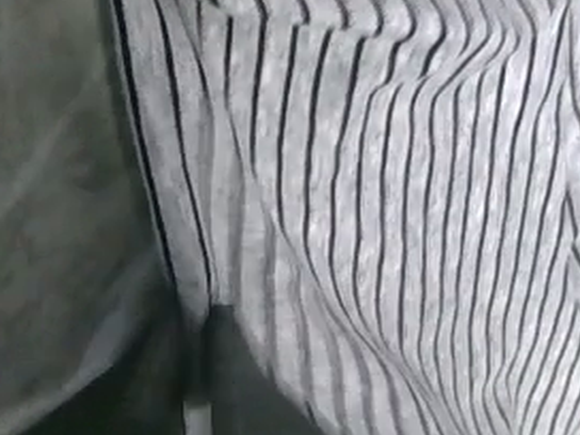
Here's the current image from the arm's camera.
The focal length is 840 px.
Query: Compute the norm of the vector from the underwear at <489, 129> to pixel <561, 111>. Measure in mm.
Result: 23 millimeters.
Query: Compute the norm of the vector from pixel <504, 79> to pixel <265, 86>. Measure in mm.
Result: 58 millimeters.
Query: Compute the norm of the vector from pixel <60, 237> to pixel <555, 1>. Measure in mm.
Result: 110 millimeters.
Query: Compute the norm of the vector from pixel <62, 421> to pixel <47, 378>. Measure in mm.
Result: 56 millimeters.
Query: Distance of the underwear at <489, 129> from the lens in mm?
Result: 178 millimeters.
